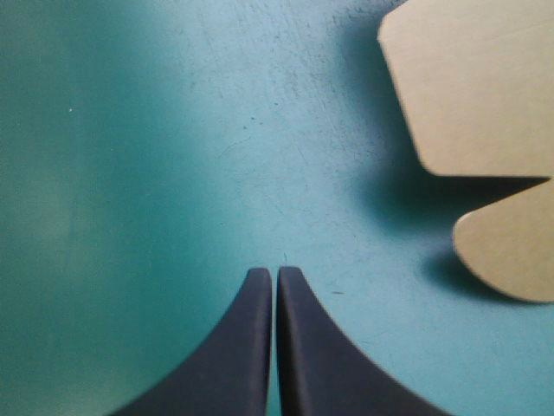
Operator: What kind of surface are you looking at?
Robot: A plain teal-green surface
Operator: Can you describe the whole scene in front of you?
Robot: I see a mostly bare teal-green surface with soft shadows across it. Two smooth tan pieces with rounded corners are at the right side, partly cut off by the edge of the view. The two dark tips of my gripper are close together at the bottom.
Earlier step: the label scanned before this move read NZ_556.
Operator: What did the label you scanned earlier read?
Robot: The label I scanned read NZ_556.
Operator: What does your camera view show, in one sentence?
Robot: My dark gripper tips point toward a teal-green surface, with two tan, round-cornered pieces at the right edge.
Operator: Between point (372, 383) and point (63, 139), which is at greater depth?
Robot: point (63, 139)
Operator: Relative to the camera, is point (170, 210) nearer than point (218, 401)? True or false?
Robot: false
